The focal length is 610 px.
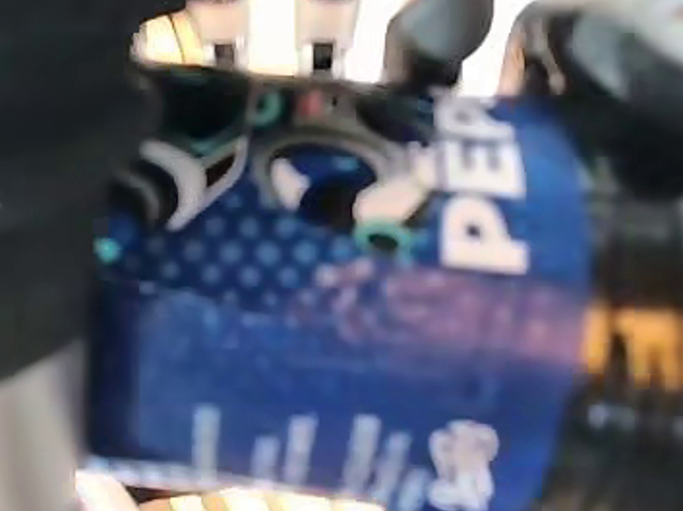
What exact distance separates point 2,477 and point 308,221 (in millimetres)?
51

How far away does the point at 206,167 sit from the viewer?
0.09m

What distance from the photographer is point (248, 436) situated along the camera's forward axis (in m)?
0.09

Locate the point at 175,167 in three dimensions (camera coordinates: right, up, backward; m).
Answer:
(-0.024, 0.013, -0.086)

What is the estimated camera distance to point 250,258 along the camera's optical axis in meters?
0.08

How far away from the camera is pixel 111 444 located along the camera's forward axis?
8.4 centimetres

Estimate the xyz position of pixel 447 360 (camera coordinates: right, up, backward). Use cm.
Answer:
(1.4, -1.4, -8.4)

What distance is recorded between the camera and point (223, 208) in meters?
0.09

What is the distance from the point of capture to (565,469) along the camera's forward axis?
3.47 inches

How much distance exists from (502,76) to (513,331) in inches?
2.12

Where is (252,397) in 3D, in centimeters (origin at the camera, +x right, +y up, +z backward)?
(-1.2, -2.0, -8.3)

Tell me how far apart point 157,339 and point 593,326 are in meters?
0.06

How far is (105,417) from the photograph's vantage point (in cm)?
8.3

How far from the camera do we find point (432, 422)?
86 mm

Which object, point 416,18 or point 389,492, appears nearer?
point 389,492

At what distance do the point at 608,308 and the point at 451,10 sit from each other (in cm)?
6.4

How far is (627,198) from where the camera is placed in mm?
91

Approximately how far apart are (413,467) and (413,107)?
0.05m

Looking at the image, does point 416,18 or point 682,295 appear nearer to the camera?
point 682,295

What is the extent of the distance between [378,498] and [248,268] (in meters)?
0.04

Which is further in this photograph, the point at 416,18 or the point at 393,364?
the point at 416,18
